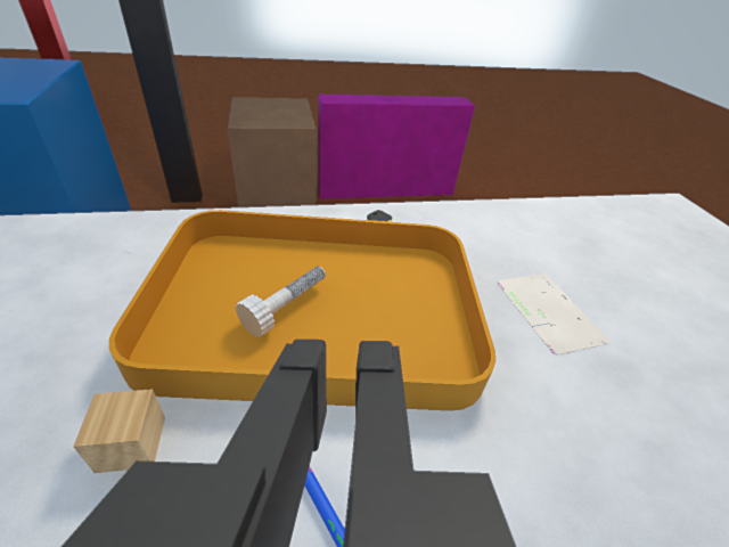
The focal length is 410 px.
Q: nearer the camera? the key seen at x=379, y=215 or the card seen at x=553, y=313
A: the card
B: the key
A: A: the card
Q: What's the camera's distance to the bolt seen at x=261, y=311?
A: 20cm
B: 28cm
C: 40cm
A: B: 28cm
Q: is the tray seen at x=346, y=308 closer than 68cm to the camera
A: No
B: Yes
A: B: Yes
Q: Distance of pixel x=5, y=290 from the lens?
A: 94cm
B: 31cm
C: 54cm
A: B: 31cm
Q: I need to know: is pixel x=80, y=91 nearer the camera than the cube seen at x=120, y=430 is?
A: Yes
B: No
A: B: No
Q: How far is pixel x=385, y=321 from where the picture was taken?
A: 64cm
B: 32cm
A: B: 32cm
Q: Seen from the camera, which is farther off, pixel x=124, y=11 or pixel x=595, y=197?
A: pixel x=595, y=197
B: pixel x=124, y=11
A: B: pixel x=124, y=11
